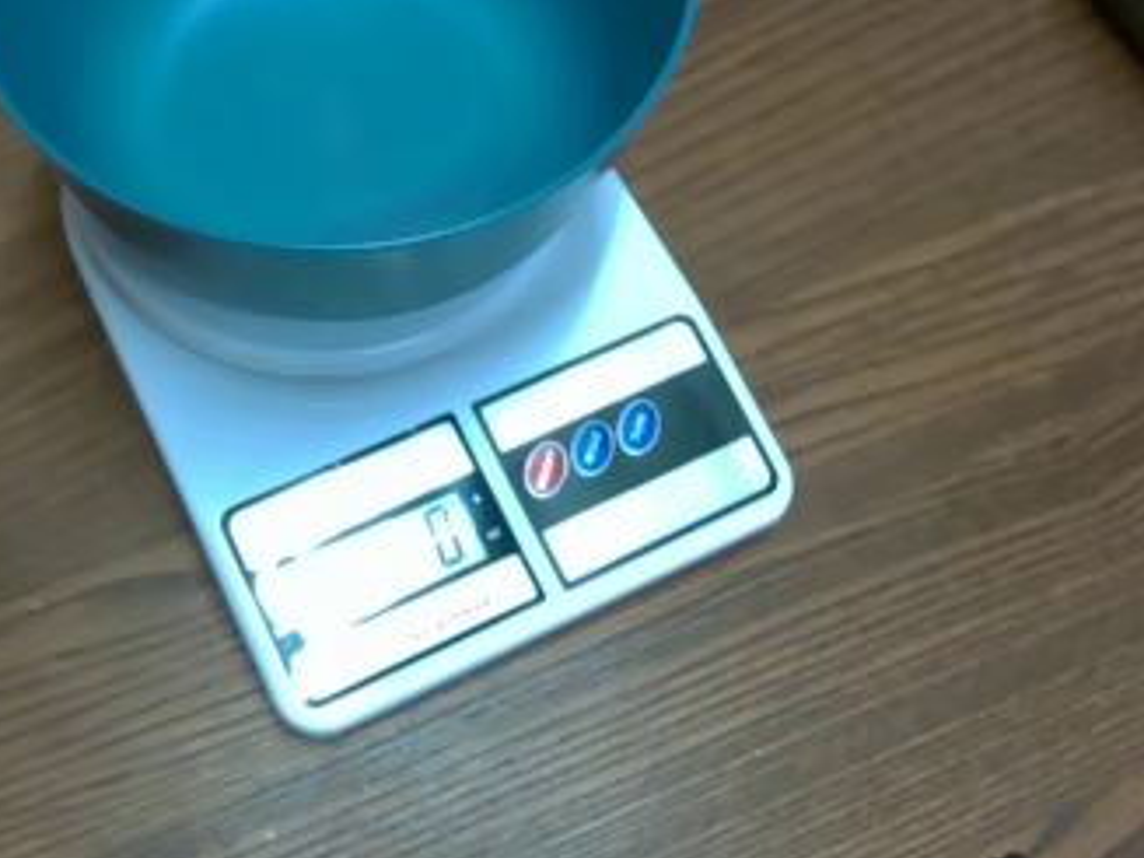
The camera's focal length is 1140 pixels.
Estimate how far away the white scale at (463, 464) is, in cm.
31.8
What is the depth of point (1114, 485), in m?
0.33
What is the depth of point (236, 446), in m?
0.30
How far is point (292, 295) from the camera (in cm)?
25.7
